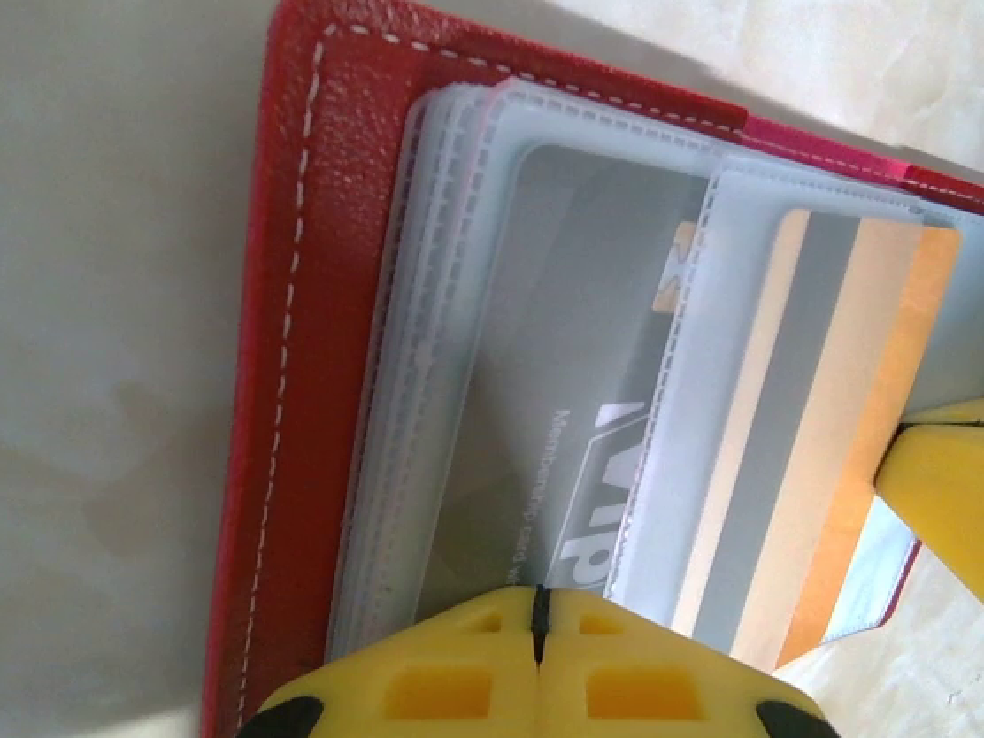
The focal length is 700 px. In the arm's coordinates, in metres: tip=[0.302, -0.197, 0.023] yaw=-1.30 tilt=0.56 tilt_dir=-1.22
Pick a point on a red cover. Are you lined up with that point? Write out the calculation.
Red cover: at (354, 53)
Going straight down, the gripper lands at: (496, 574)
Offset right in the picture ~ -0.018 m
Offset up in the picture ~ 0.070 m
Picture right, in the arm's axes = (cos(yaw), sin(yaw)) = (cos(-1.30), sin(-1.30)) = (0.267, -0.964)
Picture up, in the arm's axes = (-sin(yaw), cos(yaw)) = (0.964, 0.267)
Move = offset right * picture right + offset up * picture up = -0.018 * (0.267, -0.964) + 0.070 * (0.964, 0.267) = (0.063, 0.036) m
Target = tip + move = (0.302, -0.197) + (0.063, 0.036) = (0.365, -0.161) m
Distance to move = sqrt(0.063**2 + 0.036**2) = 0.073 m
Lined up (within 0.02 m)? 0.073 >= 0.02, so no
